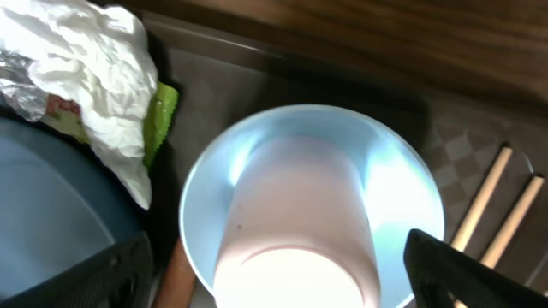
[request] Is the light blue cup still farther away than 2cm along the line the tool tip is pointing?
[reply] yes
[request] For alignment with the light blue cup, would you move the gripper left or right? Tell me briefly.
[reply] right
